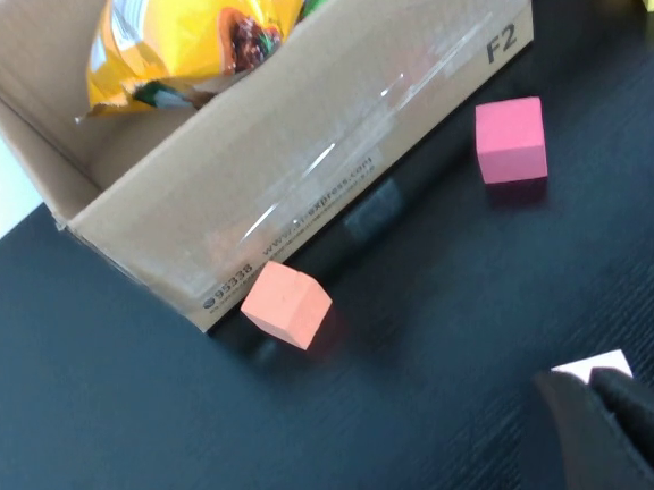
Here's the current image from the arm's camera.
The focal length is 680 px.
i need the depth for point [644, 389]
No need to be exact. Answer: Approximately 0.10 m.
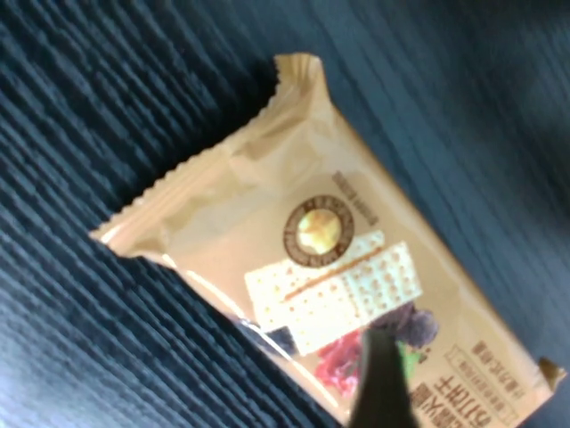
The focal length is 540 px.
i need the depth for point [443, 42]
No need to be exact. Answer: Approximately 0.15 m.
